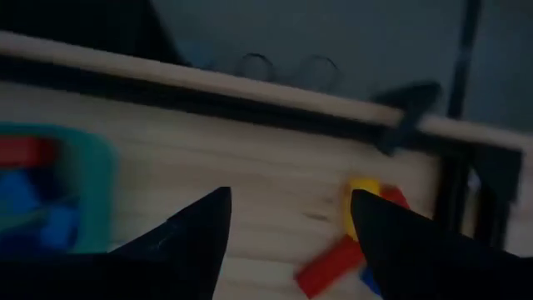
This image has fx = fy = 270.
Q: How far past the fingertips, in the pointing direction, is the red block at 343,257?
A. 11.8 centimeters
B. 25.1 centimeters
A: A
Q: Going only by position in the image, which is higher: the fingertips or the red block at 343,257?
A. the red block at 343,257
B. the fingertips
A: B
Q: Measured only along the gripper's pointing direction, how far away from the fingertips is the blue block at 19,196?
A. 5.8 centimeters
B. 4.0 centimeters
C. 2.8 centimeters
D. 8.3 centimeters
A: D
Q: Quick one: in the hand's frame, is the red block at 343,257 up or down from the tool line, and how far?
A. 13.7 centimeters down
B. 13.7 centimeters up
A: A
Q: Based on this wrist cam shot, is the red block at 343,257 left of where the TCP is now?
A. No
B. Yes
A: A
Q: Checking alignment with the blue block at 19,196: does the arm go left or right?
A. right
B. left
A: B
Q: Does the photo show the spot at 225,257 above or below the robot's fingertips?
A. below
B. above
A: A
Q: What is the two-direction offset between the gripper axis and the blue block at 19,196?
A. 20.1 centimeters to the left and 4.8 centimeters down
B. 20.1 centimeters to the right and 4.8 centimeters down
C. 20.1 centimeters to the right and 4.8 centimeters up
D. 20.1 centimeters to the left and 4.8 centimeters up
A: A
